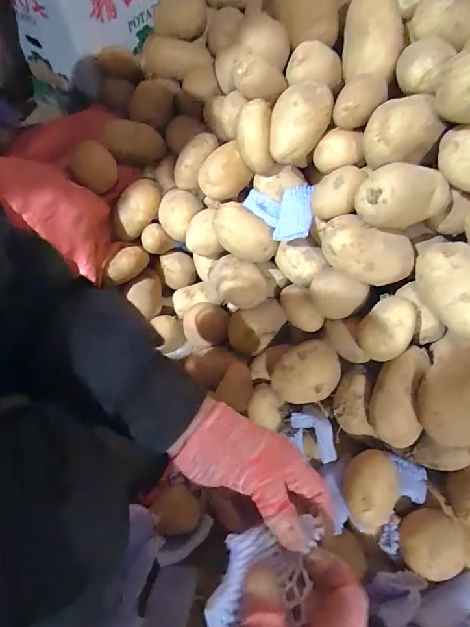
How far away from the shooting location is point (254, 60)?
22.14 inches

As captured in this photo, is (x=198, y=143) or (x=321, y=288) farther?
(x=198, y=143)

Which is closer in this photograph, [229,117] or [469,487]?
[469,487]

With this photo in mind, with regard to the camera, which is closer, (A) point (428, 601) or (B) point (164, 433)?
(B) point (164, 433)

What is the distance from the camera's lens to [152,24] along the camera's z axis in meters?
0.816

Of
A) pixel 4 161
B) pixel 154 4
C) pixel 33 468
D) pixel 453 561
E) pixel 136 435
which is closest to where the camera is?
pixel 33 468

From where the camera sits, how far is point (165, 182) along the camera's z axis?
71.1 centimetres

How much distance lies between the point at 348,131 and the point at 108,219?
40.2 cm

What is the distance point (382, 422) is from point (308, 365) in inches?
4.67

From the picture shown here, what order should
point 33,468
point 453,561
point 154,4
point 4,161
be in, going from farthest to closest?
1. point 154,4
2. point 4,161
3. point 453,561
4. point 33,468

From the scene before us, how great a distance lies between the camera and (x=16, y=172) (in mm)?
598

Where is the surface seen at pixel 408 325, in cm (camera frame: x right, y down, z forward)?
(22.3, 1.5, 51.0)

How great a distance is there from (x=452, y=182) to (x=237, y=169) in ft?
0.957

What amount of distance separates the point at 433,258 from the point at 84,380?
0.443 meters

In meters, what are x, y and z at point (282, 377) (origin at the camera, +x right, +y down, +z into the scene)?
(0.067, 0.091, 0.564)

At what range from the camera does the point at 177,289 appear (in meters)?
0.715

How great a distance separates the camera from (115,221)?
26.67 inches

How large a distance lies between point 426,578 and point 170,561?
0.325 metres

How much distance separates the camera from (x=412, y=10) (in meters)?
0.575

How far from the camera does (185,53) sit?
2.352ft

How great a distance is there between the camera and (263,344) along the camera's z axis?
25.52 inches

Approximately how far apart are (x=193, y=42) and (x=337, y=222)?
18.01 inches

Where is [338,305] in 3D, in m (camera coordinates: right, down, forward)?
(0.144, -0.011, 0.552)
